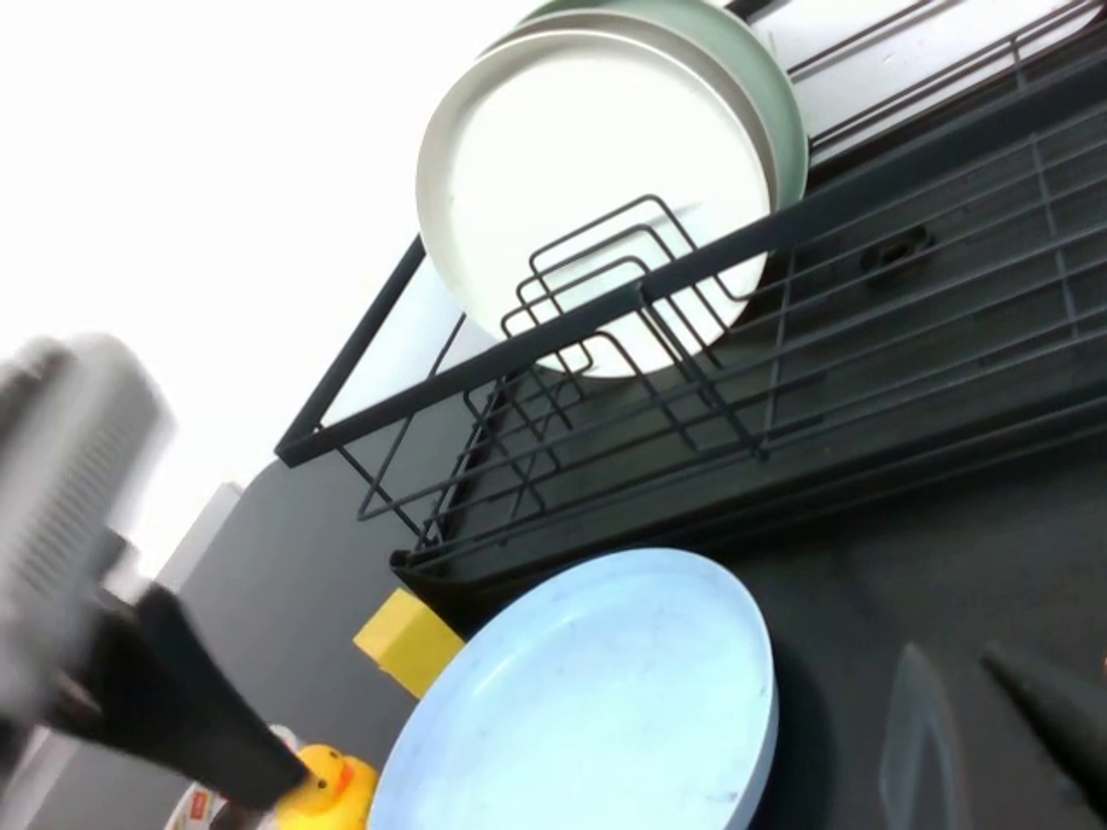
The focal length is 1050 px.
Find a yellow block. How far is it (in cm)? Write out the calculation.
Position in the image: (407, 637)
Edge pixels: (384, 670), (434, 615)
Size in the image = √((434 - 384)² + (670 - 615)²) = 74 px
Actual size ≈ 3.6 cm
Depth = focal length × actual size / size in the image = 1050 × 3.6 / 74 = 51.1 cm
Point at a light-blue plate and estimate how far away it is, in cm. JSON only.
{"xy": [588, 709], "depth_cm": 44.2}
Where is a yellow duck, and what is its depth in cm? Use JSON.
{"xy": [327, 785], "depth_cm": 47.0}
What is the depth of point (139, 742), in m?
0.29
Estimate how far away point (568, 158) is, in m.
0.54
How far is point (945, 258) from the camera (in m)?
0.51
